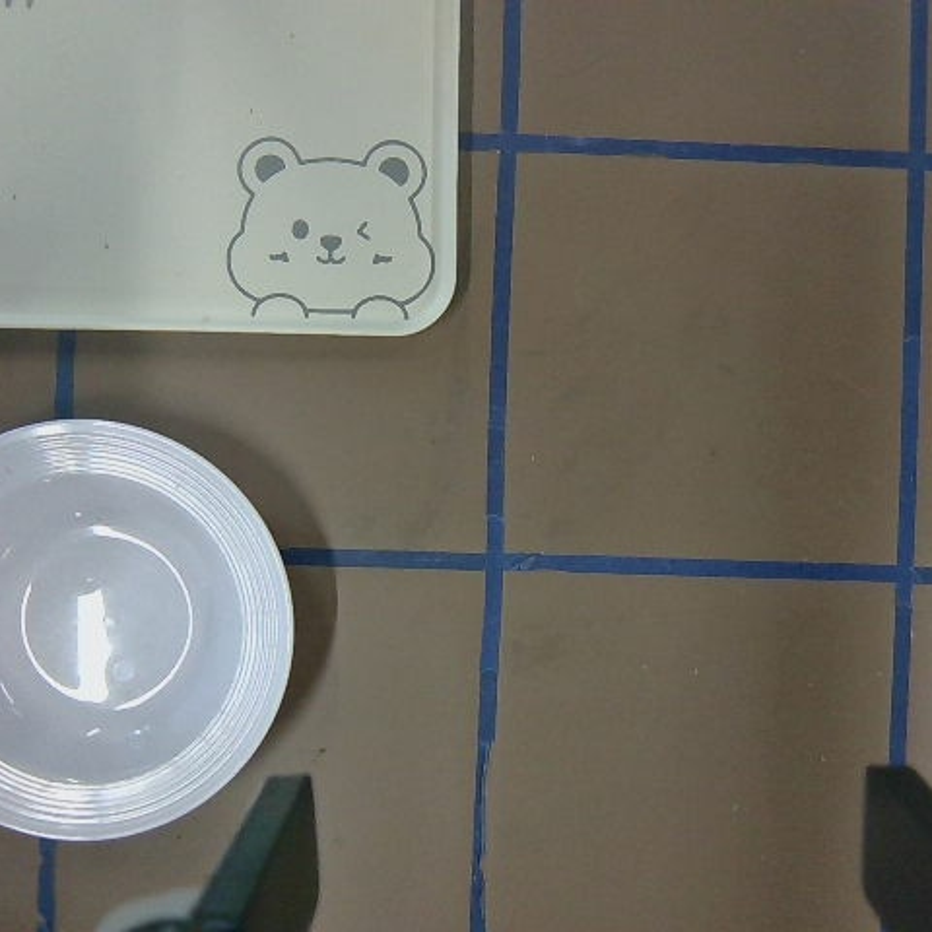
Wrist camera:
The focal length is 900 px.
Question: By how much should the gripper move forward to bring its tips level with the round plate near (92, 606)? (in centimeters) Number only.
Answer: 34.1

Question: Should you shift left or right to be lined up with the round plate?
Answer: left

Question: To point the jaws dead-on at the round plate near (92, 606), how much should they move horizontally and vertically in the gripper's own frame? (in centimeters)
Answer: left: 25.1, then down: 5.3

